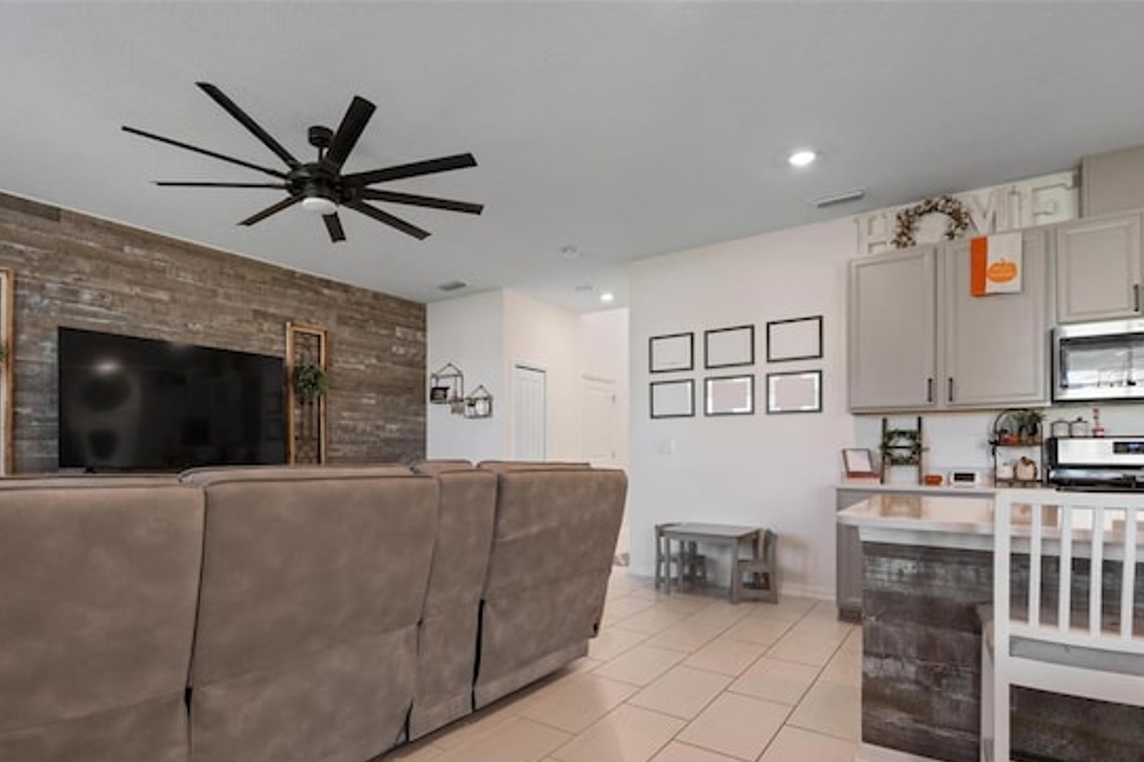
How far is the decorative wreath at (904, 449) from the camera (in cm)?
391.4
